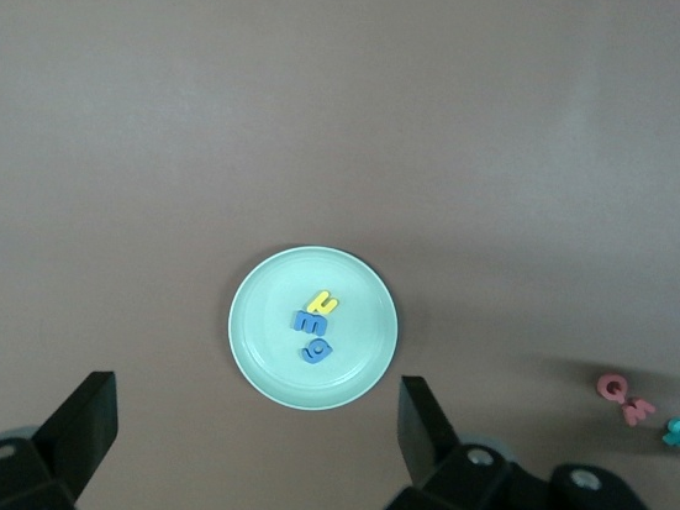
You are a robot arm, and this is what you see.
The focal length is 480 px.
Operator: If you want to line up with the blue plate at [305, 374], is it a left or a right move? Answer in a sentence.
Robot: Relative to my fingers, the blue plate is on my right.
Operator: What's the camera's distance to the blue plate? Tell me briefly.
Robot: The depth of the blue plate is 23.2 in.
